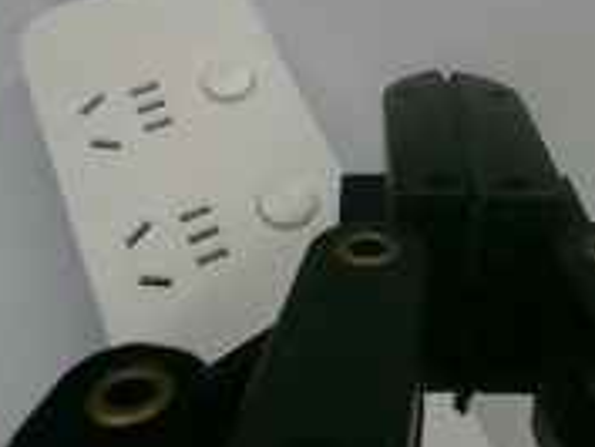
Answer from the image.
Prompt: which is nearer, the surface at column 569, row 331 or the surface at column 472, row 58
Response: the surface at column 569, row 331

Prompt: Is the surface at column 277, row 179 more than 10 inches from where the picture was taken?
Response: no

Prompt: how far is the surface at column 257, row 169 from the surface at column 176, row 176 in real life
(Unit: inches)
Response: 0.8 inches

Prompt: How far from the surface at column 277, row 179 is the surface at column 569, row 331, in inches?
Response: 4.9 inches

